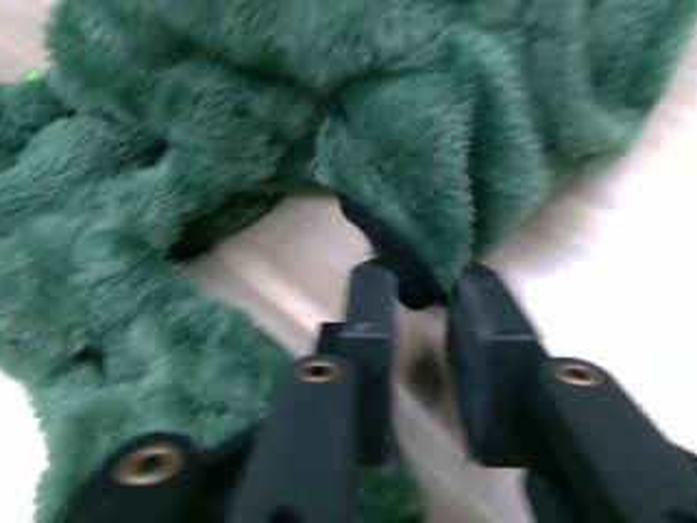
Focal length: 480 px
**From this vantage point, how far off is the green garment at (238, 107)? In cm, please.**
The green garment at (238, 107) lies at roughly 11.8 centimetres from the camera.

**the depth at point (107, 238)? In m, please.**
Point (107, 238) appears at a camera distance of 0.108 metres.

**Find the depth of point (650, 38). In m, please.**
In this image, the depth of point (650, 38) is roughly 0.098 metres.

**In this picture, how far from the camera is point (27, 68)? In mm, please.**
The distance between the lens and point (27, 68) is 209 millimetres.

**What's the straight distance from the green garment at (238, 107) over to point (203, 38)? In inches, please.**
Going straight from the green garment at (238, 107) to point (203, 38) covers 0.7 inches.

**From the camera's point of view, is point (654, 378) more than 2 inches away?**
Yes

